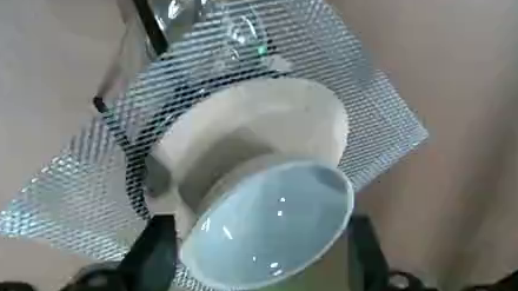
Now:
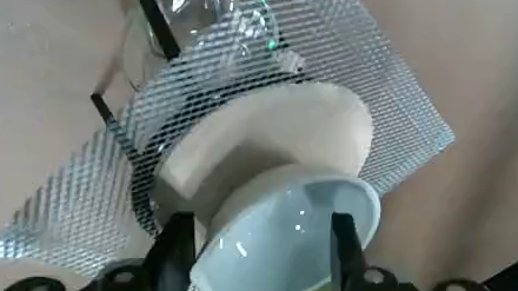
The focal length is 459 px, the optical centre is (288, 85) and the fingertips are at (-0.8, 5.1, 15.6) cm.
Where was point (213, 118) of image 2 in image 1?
[198, 108]
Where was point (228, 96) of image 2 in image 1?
[212, 88]
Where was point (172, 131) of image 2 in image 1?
[162, 119]
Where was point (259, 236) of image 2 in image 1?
[244, 220]
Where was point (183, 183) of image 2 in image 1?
[171, 168]
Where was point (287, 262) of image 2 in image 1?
[271, 245]
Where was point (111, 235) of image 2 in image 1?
[107, 216]
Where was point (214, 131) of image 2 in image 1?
[200, 120]
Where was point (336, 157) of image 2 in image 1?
[314, 148]
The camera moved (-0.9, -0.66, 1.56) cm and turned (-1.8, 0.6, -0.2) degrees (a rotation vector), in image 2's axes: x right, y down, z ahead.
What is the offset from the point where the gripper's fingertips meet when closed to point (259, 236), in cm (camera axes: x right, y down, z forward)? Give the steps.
Match in image 1: (244, 220)
Lens distortion: small
Corrected for the turn = (244, 220) rotated by (1.8, -0.6, 0.2) degrees = (239, 204)
Disparity in y = 204 - 236 = -32 px
Pixels from centre = 204 - 85 = 119 px
Depth = (focal length * move down - pixels from centre * move ahead) / disparity = (459 * (-0.66) - 119 * 1.56) / (-32) = (-302.94 - 185.64) / (-32) = -488.58 / (-32) = 15.3 cm
Right of the camera = (x - centre x) * depth / focal length = (259 - 288) * 15.3 / 459 = -1.0 cm
Down from the camera = (y - centre y) * depth / focal length = (236 - 85) * 15.3 / 459 = 5.0 cm
From the fingertips = (right, down, depth) - fingertips = (-1.0, 5.0, 15.3) - (-0.8, 5.1, 15.6) = (-0.2, -0.1, -0.3) cm
Would the fingertips close on that exact spot? yes
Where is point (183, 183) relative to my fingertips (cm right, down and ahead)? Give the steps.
Match in image 1: (171, 168)
Lens distortion: small
Corrected for the turn = (171, 168) rotated by (1.8, -0.6, 0.2) degrees = (166, 153)
Disparity in y = 153 - 183 = -30 px
Pixels from centre = 153 - 85 = 68 px
Depth = (focal length * move down - pixels from centre * move ahead) / disparity = (459 * (-0.66) - 68 * 1.56) / (-30) = (-302.94 - 106.08) / (-30) = -409.02 / (-30) = 13.6 cm
Right of the camera = (x - centre x) * depth / focal length = (183 - 288) * 13.6 / 459 = -3.1 cm
Down from the camera = (y - centre y) * depth / focal length = (183 - 85) * 13.6 / 459 = 2.9 cm
From the fingertips = (right, down, depth) - fingertips = (-3.1, 2.9, 13.6) - (-0.8, 5.1, 15.6) = (-2.3, -2.2, -2.0) cm
Would the fingertips close on that exact spot? no
